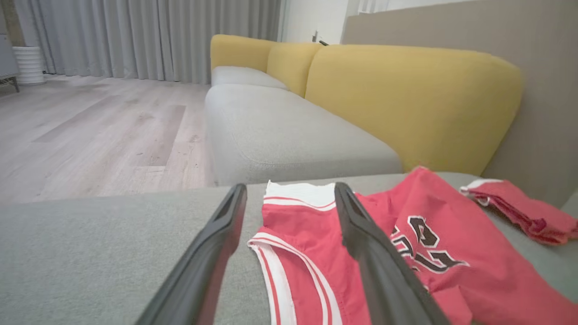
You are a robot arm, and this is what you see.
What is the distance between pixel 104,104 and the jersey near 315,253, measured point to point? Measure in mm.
That's roughly 2309 mm.
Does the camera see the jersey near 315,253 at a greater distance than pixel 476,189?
No
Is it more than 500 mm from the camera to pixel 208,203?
No
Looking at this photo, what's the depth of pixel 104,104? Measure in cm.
Somewhere near 179.5 cm.
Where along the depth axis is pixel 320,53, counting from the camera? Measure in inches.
About 55.7 in.
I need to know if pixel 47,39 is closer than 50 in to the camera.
No
